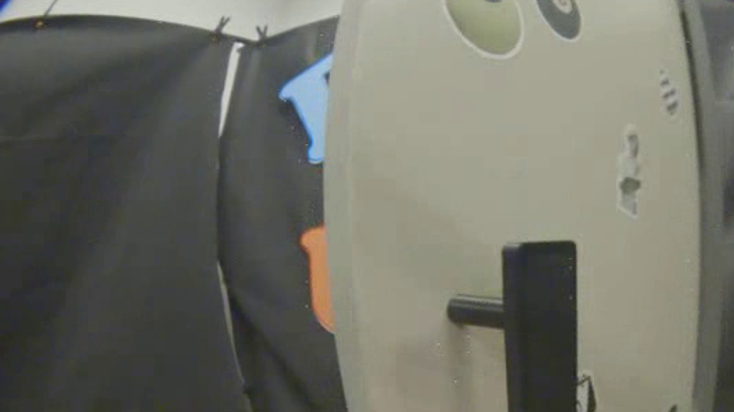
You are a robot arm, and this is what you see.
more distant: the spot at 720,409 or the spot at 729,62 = the spot at 729,62
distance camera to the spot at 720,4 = 0.74m
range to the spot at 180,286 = 1.05m
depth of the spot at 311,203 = 1.09m
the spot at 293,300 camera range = 1.07m
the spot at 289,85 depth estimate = 1.20m
